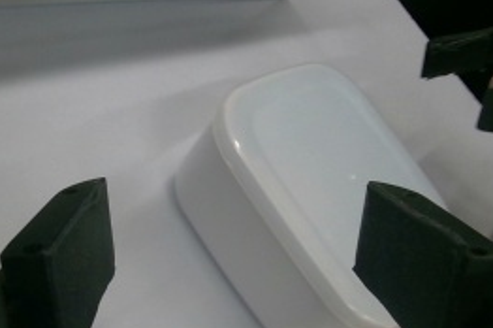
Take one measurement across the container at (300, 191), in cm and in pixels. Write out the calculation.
Physical span: about 12.3 cm
Edges: (227, 278), (402, 143)
Span in the image = sqrt((402 - 227)^2 + (278 - 143)^2) = 221 px
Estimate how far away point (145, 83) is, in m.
0.24
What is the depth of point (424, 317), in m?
0.08
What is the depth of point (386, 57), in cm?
42.7
